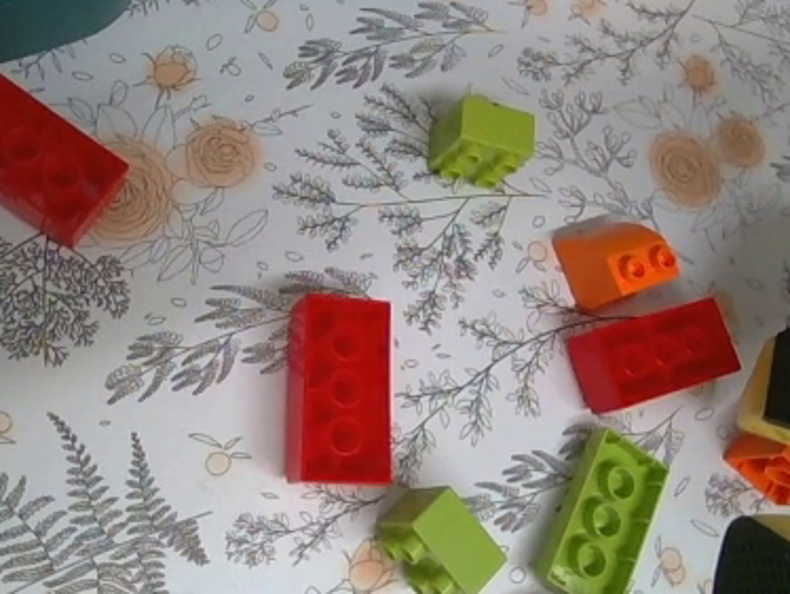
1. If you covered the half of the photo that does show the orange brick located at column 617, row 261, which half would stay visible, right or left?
left
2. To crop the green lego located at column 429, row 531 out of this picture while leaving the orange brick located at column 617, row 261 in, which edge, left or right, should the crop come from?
left
